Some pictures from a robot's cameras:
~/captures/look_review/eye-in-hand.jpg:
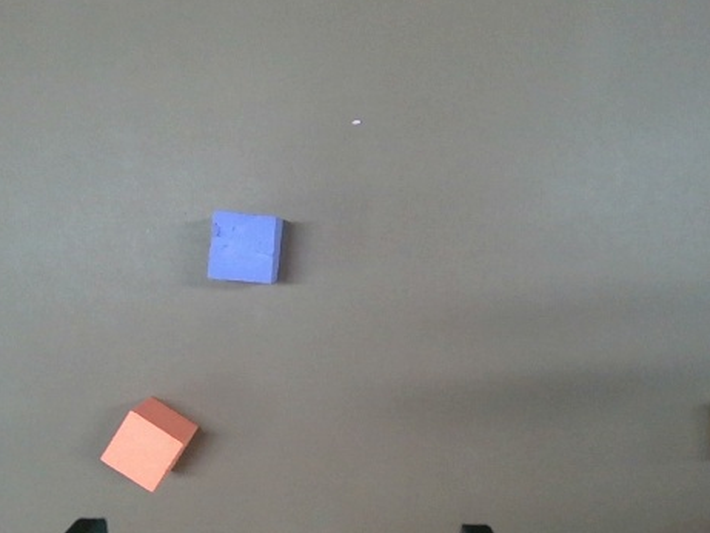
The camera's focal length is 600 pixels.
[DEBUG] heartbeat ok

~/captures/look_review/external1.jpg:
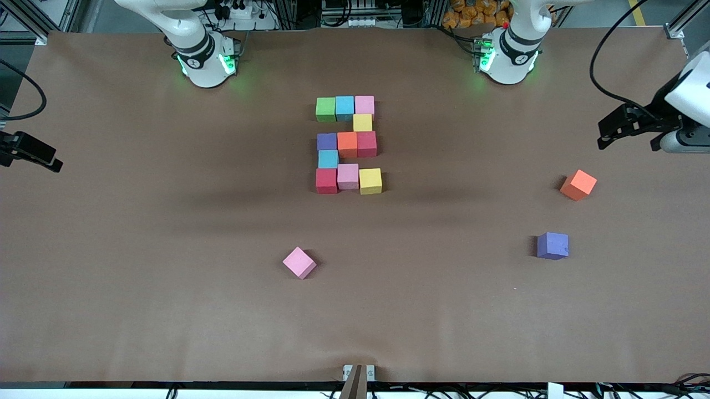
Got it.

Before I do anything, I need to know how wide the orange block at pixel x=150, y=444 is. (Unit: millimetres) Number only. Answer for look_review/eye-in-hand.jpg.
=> 63
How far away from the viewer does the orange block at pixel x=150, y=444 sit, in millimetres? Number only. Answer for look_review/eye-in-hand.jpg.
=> 567
